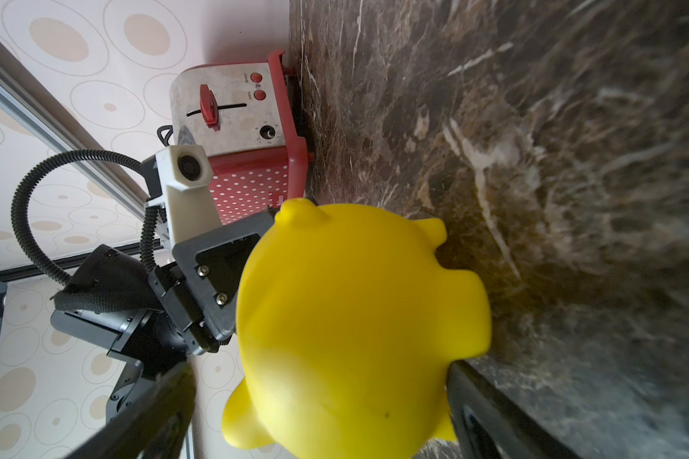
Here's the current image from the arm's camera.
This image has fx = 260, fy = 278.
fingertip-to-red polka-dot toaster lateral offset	12.5 centimeters left
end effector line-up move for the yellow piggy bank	1.2 centimeters right and 2.2 centimeters up
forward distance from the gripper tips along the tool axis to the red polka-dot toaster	31.9 centimeters
